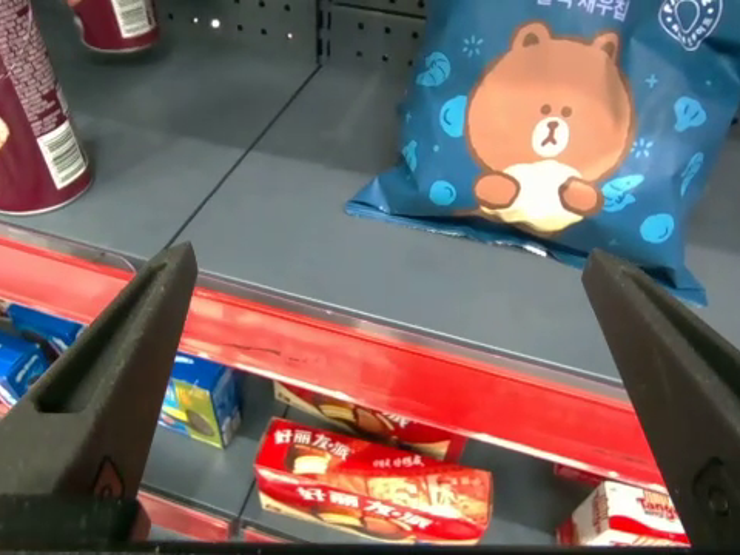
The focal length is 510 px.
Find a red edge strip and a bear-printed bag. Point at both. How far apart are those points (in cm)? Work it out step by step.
Red edge strip: pixel (458, 393), depth ≈ 26.6 cm
Bear-printed bag: pixel (571, 102), depth ≈ 25.3 cm
Gap in the image plane ≈ 15.9 cm
Depth gap = 26.6 - 25.3 = 1.3 cm
Total distance = sqrt(gap in the image plane^2 + depth gap^2) = sqrt(15.9^2 + 1.3^2) = 16.0 cm
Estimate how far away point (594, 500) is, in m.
0.517
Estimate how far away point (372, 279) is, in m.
0.289
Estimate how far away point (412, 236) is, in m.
0.317
